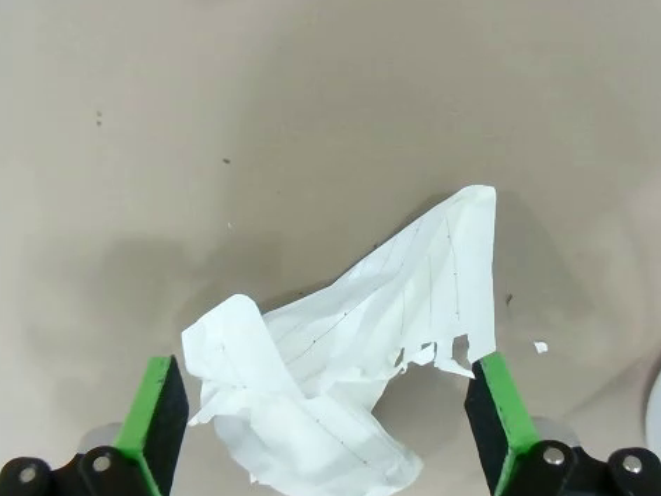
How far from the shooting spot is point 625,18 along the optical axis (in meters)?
0.10

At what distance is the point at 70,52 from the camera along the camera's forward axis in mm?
112

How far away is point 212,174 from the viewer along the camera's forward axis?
0.13m

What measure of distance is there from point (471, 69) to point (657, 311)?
99mm

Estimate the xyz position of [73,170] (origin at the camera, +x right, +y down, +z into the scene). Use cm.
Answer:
(-7.3, -2.2, 13.0)

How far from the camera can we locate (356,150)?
12.0 cm

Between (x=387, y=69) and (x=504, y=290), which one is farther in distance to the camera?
(x=504, y=290)

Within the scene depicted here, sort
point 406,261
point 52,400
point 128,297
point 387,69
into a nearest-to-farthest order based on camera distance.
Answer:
point 387,69, point 406,261, point 128,297, point 52,400

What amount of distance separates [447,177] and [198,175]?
6.3 cm

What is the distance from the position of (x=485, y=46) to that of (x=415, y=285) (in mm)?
62

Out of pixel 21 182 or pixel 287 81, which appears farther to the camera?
pixel 21 182

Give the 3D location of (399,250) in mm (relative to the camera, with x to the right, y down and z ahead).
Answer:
(18, 1, 132)

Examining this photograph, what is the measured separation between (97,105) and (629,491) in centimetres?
15.2

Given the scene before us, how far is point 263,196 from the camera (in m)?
0.13

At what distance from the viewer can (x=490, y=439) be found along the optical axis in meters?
0.12

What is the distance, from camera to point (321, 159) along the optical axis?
122 mm

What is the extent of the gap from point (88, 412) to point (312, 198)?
14.2cm

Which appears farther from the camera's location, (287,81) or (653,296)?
(653,296)

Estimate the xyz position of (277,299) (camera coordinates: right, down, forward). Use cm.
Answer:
(-1.5, 1.5, 14.7)

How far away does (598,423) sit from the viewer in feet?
0.55

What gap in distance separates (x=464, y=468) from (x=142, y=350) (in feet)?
0.43

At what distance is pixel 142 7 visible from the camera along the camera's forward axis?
0.345ft

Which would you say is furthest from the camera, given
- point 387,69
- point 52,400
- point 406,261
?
point 52,400
